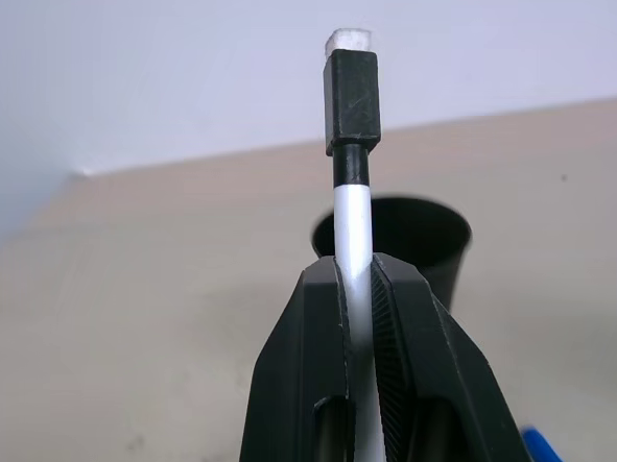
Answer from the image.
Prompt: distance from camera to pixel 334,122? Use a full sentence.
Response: The camera is separated from pixel 334,122 by 4.2 in.

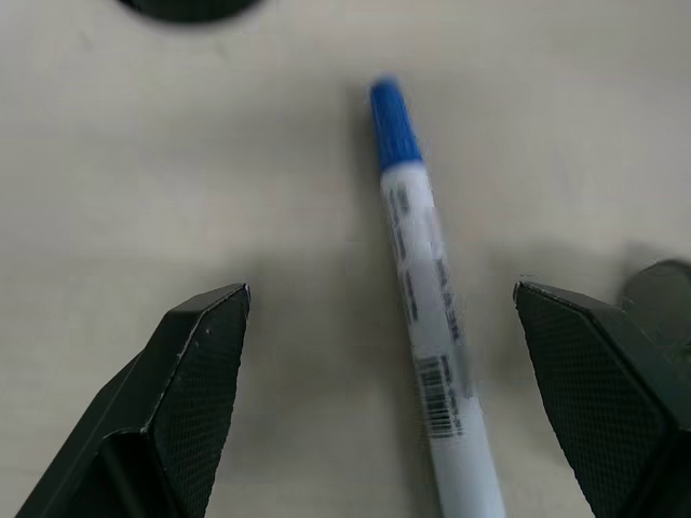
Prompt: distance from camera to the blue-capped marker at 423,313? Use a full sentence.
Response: The camera is separated from the blue-capped marker at 423,313 by 4.2 in.

